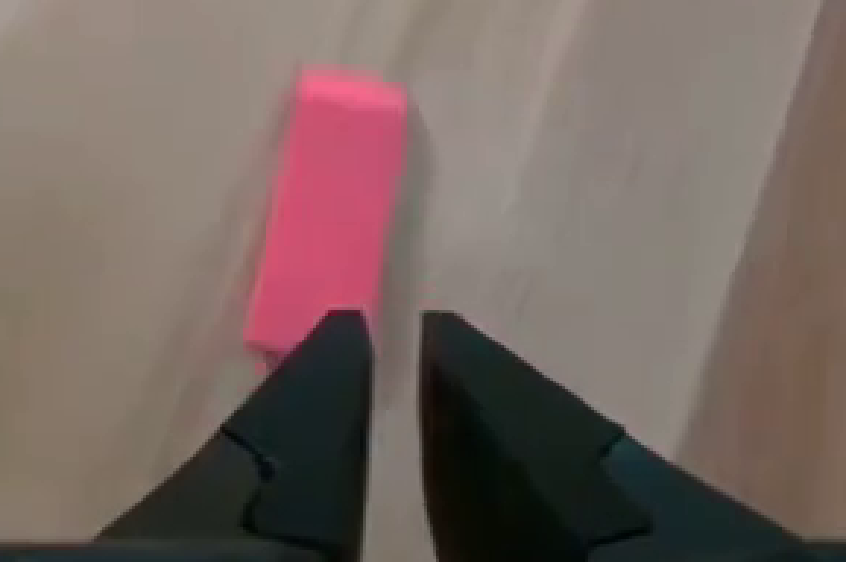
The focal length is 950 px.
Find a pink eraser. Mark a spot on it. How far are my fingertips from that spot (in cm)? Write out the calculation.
Where the fingertips would meet: pixel (407, 361), depth ≈ 11.0 cm
Pink eraser: pixel (329, 212), depth ≈ 15.6 cm
Ahead = object depth - fingertip depth = 15.6 - 11.0 = 4.6 cm
Right of the fingertips ≈ -0.8 cm
Down from the fingertips ≈ -1.6 cm
Total distance = √(ahead² + right² + down²) = √(4.6² + (-0.8)² + (-1.6)²) = 4.9 cm
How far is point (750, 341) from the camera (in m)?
0.166
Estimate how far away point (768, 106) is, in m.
0.179
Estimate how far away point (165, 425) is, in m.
0.148
